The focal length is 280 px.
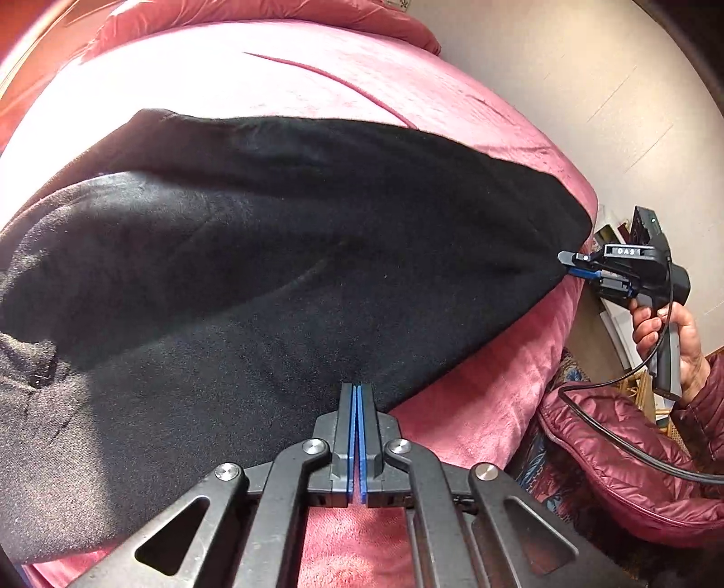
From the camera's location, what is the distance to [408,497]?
0.065m

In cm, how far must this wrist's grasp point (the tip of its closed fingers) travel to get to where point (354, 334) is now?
3.5

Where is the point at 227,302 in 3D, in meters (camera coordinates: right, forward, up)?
(-0.070, 0.142, 0.008)

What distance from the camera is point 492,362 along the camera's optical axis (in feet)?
0.676

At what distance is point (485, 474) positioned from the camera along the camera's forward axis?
0.061 m

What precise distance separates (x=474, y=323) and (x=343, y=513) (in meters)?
0.149

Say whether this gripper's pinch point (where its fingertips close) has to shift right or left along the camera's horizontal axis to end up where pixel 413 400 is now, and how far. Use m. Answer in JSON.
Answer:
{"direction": "right", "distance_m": 0.036}

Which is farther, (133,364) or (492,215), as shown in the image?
(492,215)

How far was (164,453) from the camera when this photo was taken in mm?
104

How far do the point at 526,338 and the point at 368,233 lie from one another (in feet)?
0.582

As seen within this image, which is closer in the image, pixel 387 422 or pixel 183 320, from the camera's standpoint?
pixel 387 422

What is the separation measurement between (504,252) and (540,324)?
3.53 inches

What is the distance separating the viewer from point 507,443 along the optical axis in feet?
0.597

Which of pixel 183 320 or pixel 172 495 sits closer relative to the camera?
pixel 172 495

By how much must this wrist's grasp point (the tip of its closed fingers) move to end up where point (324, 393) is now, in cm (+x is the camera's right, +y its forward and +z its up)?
(-1.6, 0.6, -0.3)

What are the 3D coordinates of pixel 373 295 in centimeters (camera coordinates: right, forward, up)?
(1.0, 16.8, 1.3)

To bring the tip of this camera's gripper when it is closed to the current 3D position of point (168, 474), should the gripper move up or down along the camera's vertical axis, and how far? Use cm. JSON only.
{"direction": "down", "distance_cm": 4.3}

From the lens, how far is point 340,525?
12.8 centimetres

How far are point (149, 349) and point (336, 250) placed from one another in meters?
0.125

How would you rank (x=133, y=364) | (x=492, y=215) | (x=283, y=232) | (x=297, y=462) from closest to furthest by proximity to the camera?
(x=297, y=462), (x=133, y=364), (x=283, y=232), (x=492, y=215)

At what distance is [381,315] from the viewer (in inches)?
6.47

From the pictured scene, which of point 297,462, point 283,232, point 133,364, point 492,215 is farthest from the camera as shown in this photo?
point 492,215

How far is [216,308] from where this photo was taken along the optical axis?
0.140 meters

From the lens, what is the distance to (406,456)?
75 millimetres

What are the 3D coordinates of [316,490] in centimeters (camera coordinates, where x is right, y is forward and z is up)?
(-1.1, 6.7, -4.8)

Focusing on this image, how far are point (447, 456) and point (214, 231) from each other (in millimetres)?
202

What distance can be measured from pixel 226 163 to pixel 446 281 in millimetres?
174
